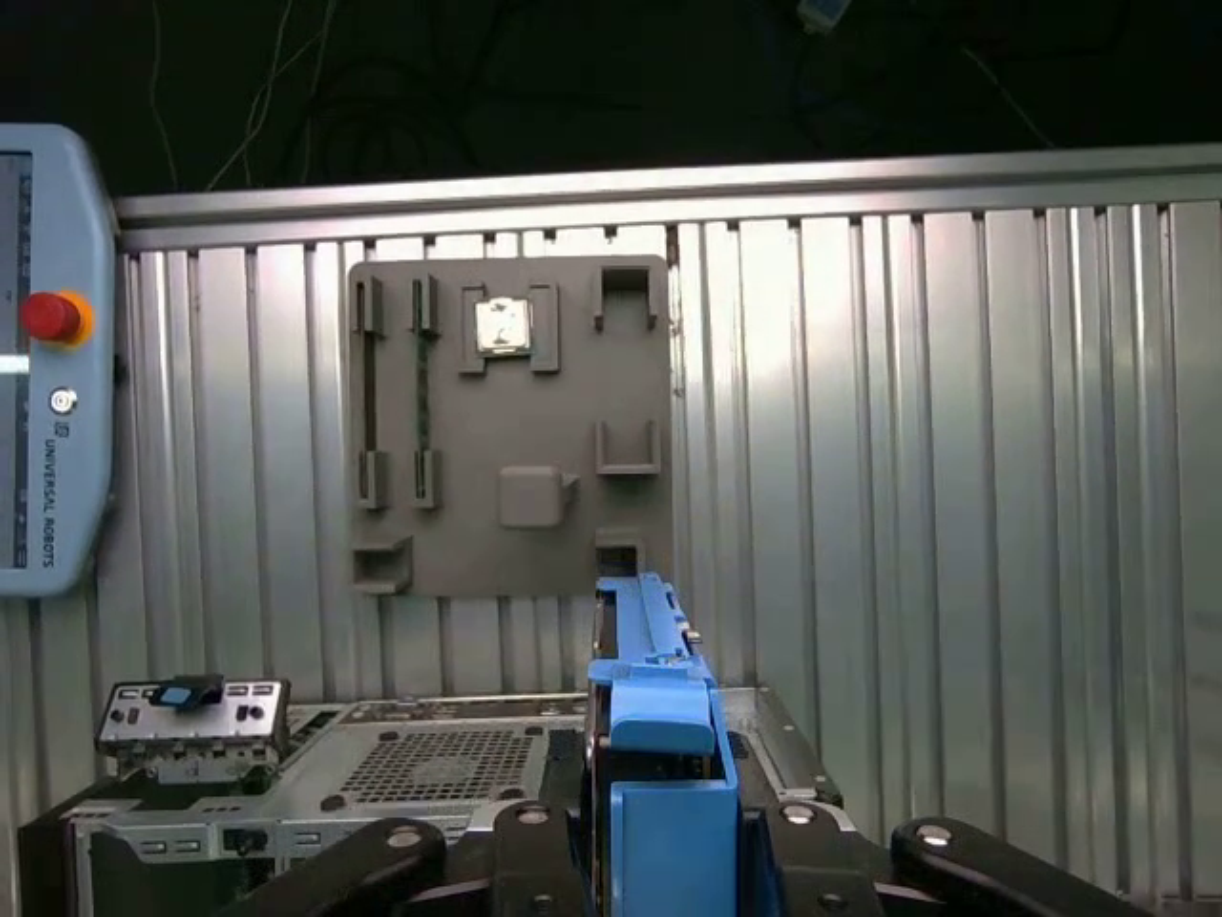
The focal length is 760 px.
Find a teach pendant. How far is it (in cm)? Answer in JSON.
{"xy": [50, 363], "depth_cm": 46.1}
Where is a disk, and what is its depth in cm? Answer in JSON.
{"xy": [644, 669], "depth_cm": 14.9}
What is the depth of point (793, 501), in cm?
48.8
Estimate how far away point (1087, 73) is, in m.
1.288
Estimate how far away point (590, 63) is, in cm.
129.3
